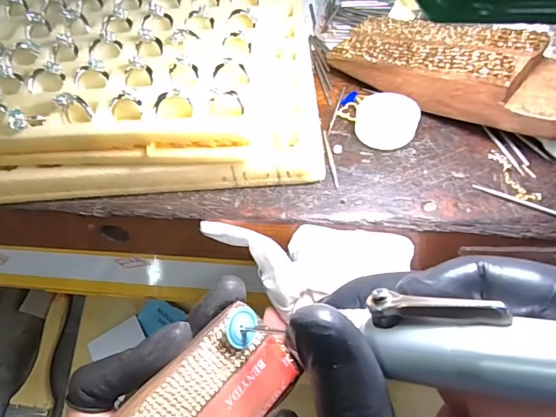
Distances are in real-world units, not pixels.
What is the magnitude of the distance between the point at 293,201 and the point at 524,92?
0.12m

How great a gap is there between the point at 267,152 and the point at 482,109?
0.11 m

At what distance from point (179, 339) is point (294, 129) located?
12.6 centimetres

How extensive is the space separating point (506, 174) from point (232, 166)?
0.14 metres

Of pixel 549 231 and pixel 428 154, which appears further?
pixel 428 154

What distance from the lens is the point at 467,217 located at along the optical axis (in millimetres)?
192

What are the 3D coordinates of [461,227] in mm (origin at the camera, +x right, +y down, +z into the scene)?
(85, 9, 191)

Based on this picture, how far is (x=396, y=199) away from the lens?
201mm

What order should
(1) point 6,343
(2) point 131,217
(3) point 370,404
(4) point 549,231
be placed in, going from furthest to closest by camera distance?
(1) point 6,343
(2) point 131,217
(4) point 549,231
(3) point 370,404

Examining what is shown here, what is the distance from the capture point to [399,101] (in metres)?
0.22

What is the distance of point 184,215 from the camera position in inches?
8.13

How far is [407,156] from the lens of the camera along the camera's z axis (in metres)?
0.22

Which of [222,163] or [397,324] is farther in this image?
[222,163]

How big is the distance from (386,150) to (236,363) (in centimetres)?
13.5

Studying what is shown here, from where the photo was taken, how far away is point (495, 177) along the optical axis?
0.20 metres

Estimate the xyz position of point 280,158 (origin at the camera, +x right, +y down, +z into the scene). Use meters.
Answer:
(0.001, -0.025, 0.207)

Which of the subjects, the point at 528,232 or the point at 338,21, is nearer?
the point at 528,232

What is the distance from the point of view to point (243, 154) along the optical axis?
200 mm

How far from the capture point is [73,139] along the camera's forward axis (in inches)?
7.74

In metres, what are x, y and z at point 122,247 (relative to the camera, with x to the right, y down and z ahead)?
(-0.094, 0.023, 0.236)

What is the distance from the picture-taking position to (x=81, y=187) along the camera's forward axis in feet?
0.69

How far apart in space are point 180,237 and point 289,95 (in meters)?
0.10

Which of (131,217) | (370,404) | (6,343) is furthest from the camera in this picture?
(6,343)
